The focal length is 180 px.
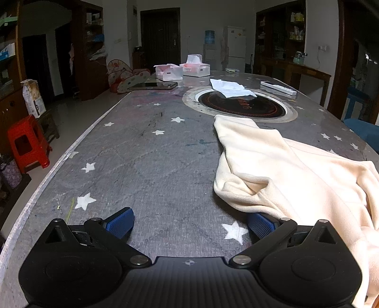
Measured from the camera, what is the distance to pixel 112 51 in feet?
9.937

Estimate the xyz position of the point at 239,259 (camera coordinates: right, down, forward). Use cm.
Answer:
(1.9, 3.6, 6.0)

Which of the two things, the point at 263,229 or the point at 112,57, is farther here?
the point at 112,57

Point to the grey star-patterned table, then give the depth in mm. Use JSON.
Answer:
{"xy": [154, 166], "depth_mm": 212}

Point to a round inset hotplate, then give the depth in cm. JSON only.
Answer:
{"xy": [239, 106], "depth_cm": 40.0}

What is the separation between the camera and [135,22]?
3.111 meters

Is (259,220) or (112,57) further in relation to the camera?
(112,57)

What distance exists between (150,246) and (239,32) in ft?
15.293

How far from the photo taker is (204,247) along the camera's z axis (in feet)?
0.425

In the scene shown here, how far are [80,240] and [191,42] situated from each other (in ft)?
15.982

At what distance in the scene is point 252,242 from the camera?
0.430 ft

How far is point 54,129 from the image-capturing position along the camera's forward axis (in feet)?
5.397

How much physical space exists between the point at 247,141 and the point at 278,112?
0.232 m

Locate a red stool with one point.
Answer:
[26, 142]

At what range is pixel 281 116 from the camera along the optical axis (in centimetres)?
36.3

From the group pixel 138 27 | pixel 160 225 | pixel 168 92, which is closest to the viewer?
pixel 160 225

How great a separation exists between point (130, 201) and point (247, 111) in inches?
12.84

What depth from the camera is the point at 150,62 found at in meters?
3.956

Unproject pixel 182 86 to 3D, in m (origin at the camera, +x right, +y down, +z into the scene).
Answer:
(-0.028, -0.270, 0.549)

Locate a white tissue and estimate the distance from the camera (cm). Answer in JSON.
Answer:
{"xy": [229, 87], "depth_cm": 52.1}

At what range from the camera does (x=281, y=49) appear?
113.16 inches

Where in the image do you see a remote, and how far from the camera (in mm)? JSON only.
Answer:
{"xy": [278, 86], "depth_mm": 575}

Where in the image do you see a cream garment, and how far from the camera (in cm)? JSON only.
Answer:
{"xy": [296, 173], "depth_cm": 16.3}
